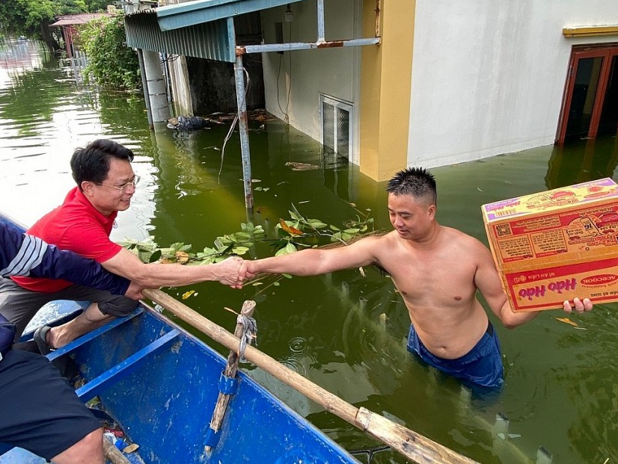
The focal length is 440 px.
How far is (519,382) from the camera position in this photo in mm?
3871

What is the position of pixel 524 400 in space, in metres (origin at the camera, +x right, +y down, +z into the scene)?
(1.77, 1.37, 3.69)

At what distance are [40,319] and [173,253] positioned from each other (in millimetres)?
1735

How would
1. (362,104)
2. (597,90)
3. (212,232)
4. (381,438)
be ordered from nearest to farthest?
(381,438), (212,232), (362,104), (597,90)

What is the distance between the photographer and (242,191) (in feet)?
27.3

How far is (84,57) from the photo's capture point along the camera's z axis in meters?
26.2

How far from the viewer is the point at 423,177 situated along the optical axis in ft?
9.31

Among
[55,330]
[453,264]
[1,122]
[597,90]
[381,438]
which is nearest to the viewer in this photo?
[381,438]

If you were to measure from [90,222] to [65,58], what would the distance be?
138ft

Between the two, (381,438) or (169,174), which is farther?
(169,174)

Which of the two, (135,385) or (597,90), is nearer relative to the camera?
(135,385)

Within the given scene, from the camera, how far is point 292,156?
396 inches

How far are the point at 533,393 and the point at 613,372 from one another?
0.87 meters

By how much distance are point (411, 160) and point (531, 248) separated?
6.14 metres

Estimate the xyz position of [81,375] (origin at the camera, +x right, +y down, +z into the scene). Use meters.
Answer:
(-1.95, 1.23, 3.89)

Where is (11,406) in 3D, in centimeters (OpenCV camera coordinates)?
(-145, 85, 222)

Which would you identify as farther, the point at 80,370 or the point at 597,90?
the point at 597,90

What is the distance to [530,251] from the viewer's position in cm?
235

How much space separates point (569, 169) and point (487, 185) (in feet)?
6.63

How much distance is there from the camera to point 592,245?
87.0 inches

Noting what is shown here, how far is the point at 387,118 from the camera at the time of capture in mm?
7624

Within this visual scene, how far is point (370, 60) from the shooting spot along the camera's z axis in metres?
7.48

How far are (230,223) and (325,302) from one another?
2.55 meters
